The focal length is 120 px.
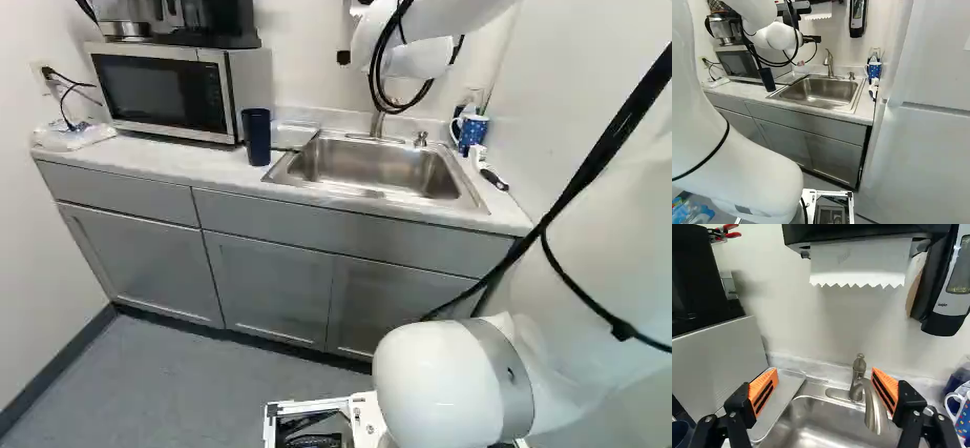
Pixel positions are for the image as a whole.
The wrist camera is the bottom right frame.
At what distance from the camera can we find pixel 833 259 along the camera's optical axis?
0.878 ft

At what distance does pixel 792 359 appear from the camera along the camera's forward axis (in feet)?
2.109

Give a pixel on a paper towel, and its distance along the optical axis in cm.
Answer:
(859,261), 25.3 cm

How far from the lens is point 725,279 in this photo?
0.471 metres

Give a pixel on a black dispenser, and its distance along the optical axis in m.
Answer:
(859, 229), 0.213 m

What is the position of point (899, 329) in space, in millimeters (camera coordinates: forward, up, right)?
(445, 22, 298)

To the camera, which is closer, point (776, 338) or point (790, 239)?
point (790, 239)

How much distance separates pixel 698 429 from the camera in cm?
8.9

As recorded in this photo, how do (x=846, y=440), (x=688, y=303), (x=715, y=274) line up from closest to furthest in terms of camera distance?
(x=688, y=303) → (x=715, y=274) → (x=846, y=440)

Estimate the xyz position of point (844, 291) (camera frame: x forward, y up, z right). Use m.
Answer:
(0.460, 0.166, 0.088)

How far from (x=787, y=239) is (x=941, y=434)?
359 mm

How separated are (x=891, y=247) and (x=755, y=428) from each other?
2.071 ft

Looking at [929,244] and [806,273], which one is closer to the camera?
[929,244]

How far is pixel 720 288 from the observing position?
0.441 meters

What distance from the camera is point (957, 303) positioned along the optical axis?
0.950 ft

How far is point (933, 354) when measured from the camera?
436 mm

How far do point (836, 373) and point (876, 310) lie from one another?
341 millimetres

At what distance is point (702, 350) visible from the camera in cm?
37.6

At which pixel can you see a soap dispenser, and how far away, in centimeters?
[949,294], 29.1 centimeters

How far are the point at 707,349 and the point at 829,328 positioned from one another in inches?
17.30
